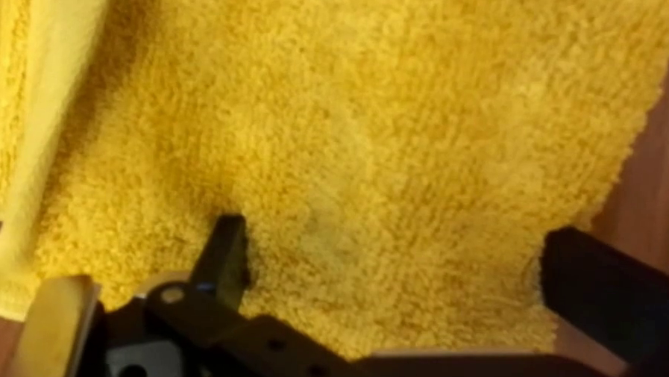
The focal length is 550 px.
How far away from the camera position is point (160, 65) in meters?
0.145

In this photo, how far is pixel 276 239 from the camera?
155 mm

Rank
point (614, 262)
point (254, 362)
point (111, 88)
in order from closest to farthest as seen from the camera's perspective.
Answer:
point (254, 362) → point (614, 262) → point (111, 88)

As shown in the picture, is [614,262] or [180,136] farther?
[180,136]

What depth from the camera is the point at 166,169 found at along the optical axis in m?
0.152

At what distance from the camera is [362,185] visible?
0.479 feet

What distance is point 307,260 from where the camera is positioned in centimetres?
15.5

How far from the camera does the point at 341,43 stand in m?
0.138

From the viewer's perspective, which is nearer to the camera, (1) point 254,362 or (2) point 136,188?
(1) point 254,362

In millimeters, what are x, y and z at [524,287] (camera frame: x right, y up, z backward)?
(44, -23, -132)

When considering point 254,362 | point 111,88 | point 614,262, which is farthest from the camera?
point 111,88

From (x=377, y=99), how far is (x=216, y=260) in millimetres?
57

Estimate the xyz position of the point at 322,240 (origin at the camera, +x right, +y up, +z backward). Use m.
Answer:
(-0.004, -0.014, -0.154)

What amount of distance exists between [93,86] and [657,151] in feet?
0.489

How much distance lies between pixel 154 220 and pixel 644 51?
0.133m

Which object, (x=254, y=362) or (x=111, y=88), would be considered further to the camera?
(x=111, y=88)

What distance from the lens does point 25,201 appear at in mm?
152

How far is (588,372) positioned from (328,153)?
83mm

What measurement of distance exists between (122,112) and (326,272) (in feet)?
0.239

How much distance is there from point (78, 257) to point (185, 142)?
0.049 metres

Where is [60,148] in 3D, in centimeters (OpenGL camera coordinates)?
(-7.9, 1.2, -15.2)

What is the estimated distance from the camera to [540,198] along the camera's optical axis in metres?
0.144

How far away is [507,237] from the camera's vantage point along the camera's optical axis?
14.7 centimetres
